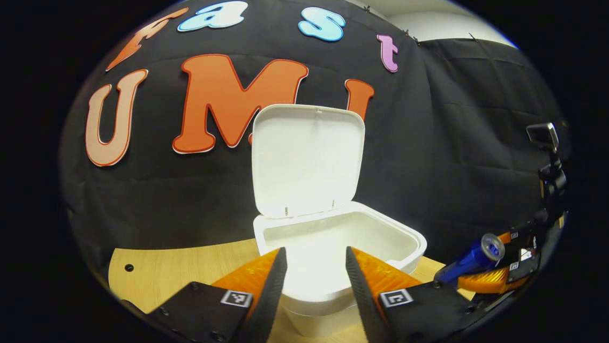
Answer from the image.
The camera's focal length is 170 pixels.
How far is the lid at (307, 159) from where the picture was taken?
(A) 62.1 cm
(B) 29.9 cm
(B) 29.9 cm
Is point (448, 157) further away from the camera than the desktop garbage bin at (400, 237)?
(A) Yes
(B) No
(A) Yes
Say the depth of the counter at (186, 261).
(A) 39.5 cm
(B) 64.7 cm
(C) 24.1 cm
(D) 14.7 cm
(A) 39.5 cm
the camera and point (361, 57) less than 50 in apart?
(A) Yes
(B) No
(A) Yes
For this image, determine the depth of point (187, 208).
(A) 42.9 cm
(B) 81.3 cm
(A) 42.9 cm
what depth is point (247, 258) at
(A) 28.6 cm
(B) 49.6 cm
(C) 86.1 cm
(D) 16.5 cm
(B) 49.6 cm
